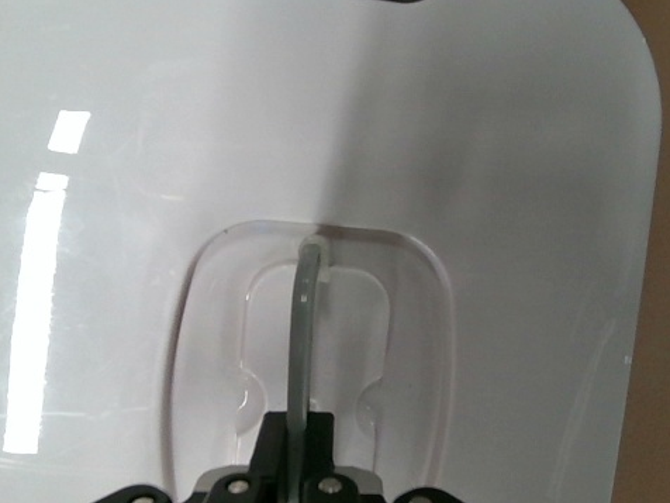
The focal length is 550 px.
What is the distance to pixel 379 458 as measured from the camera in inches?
7.62

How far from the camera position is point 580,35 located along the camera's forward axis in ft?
0.572

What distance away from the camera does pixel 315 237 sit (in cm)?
18.4

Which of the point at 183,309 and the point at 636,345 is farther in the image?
the point at 636,345

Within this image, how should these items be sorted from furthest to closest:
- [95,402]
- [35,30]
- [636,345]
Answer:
[636,345] → [95,402] → [35,30]

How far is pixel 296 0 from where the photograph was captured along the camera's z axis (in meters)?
0.168

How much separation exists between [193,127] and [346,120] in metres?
0.050

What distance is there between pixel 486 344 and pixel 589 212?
2.26 inches

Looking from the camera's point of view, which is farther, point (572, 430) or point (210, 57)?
point (572, 430)

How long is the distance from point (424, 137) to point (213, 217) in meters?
0.075

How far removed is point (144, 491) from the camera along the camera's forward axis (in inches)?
4.46

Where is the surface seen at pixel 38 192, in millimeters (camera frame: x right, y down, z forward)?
(-94, -19, 171)

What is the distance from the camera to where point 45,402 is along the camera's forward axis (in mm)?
179

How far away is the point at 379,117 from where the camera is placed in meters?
0.178

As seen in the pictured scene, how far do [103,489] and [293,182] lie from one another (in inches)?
4.76

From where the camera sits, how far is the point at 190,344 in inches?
7.31

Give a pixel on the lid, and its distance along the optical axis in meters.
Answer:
(130, 109), 0.172 meters

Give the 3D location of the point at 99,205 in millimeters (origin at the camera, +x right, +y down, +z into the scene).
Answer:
(-77, -15, 176)

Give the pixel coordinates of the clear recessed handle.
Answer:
(306, 305)
